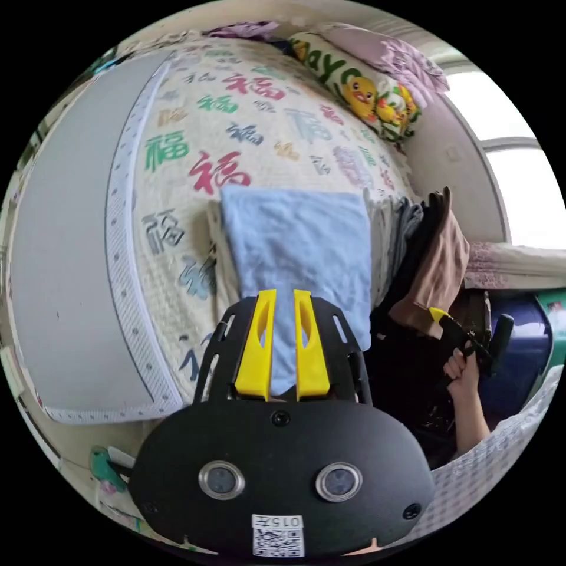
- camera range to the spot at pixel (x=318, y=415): 4.6cm
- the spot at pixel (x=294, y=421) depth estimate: 4.5cm
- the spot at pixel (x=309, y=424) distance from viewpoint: 4.4cm
